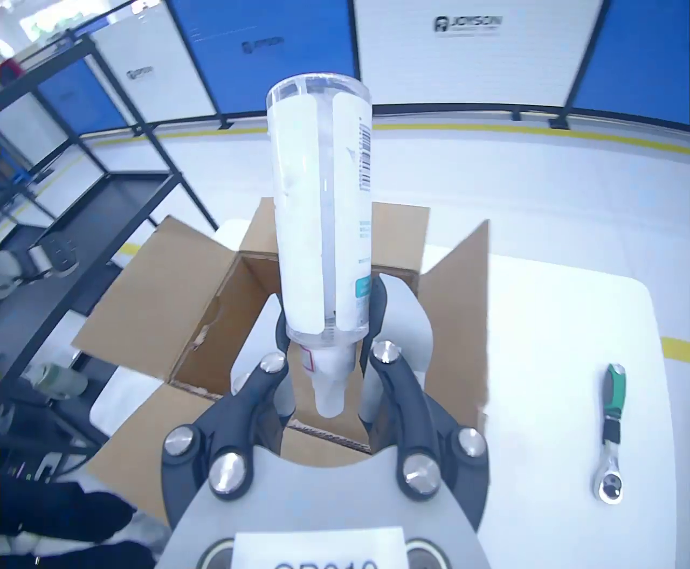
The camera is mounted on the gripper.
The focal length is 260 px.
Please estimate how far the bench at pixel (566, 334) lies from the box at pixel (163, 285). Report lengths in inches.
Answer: about 25.5 inches
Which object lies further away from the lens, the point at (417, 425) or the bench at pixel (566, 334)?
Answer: the bench at pixel (566, 334)
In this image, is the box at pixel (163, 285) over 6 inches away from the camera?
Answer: yep
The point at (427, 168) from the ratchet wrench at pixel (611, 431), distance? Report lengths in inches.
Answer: about 68.9 inches
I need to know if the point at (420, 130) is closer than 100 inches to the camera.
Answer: yep
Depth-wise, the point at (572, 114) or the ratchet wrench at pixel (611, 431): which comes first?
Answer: the ratchet wrench at pixel (611, 431)
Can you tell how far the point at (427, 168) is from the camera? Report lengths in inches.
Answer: about 69.0 inches
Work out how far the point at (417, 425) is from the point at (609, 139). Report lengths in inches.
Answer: about 105.7 inches
